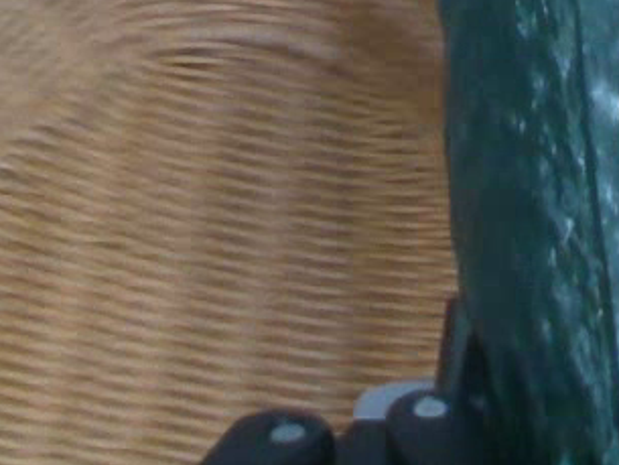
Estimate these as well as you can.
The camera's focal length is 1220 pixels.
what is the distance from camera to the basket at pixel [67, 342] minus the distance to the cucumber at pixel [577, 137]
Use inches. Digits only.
10.3
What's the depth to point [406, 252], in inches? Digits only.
15.0
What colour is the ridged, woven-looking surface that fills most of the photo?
The surface is a tan, golden brown.
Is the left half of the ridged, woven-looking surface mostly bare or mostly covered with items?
It is mostly bare.
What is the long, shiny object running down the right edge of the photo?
A cucumber
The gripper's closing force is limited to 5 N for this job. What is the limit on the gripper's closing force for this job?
The closing force is limited to 5 N.
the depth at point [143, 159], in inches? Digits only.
15.7
